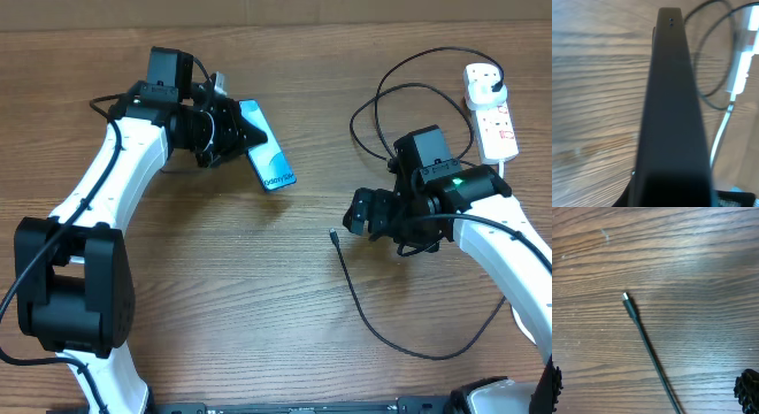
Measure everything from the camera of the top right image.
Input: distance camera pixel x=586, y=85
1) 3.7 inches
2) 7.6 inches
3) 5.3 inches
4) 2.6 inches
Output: 2
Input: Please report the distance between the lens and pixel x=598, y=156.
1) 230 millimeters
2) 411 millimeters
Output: 1
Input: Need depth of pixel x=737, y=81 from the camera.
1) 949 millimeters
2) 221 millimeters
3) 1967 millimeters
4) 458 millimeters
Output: 4
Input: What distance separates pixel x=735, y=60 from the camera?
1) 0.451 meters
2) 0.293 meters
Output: 1
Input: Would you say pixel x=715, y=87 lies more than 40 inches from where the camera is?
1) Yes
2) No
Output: 2
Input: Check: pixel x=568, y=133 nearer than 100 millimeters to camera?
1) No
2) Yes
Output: 1
